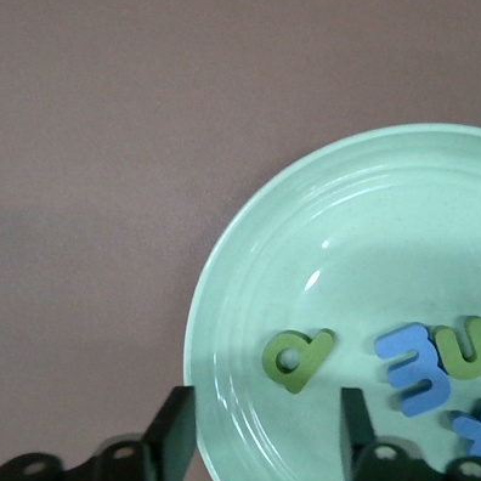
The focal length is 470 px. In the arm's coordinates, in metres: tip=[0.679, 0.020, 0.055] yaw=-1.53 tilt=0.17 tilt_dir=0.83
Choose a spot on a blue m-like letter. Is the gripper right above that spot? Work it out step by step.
Blue m-like letter: at (411, 371)
Where the gripper would land: (286, 392)
Gap right in the image ~ 0.055 m
Gap up in the image ~ 0.010 m
Image right, in the arm's axes = (cos(yaw), sin(yaw)) = (cos(-1.53), sin(-1.53)) = (0.041, -0.999)
Image up, in the arm's axes = (-sin(yaw), cos(yaw)) = (0.999, 0.041)
Move = gap right * image right + gap up * image up = 0.055 * (0.041, -0.999) + 0.010 * (0.999, 0.041) = (0.012, -0.055) m
Goal = tip + move = (0.679, 0.020) + (0.012, -0.055) = (0.691, -0.035) m
Distance to move = sqrt(0.012**2 + (-0.055)**2) = 0.056 m
Lined up (within 0.02 m)? 0.056 >= 0.02, so no
